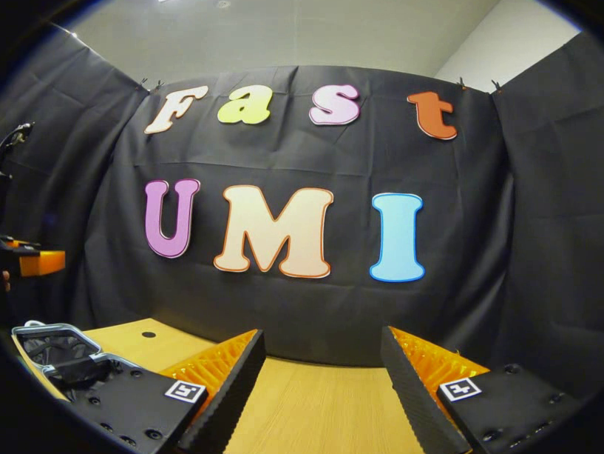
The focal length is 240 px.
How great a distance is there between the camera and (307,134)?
0.80 metres

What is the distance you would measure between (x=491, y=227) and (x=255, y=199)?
2.685 feet

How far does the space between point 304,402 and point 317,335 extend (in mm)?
262

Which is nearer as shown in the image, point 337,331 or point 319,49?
point 337,331

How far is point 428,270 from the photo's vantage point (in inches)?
25.21

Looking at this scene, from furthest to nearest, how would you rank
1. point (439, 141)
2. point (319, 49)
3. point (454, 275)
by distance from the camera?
point (319, 49) → point (439, 141) → point (454, 275)

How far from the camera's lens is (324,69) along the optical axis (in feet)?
2.78

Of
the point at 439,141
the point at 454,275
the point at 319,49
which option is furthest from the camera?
the point at 319,49

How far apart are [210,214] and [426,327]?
2.721ft

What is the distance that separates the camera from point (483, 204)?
63.2 cm

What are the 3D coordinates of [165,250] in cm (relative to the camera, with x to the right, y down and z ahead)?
(-50.0, 9.6, 75.9)

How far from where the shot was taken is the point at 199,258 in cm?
74.5

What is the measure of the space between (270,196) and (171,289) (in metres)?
0.53

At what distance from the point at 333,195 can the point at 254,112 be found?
1.641 feet

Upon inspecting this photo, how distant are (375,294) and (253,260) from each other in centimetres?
39.4

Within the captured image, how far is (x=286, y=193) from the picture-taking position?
756 mm

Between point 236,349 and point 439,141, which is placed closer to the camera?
point 236,349

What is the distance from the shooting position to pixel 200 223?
761 millimetres

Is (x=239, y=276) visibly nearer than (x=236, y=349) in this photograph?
No

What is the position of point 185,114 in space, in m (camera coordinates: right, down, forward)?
(-0.546, -0.577, 0.882)

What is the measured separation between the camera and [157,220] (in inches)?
30.74

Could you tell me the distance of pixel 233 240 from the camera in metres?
0.74

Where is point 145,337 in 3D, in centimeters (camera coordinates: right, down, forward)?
(-57.2, 43.9, 62.0)
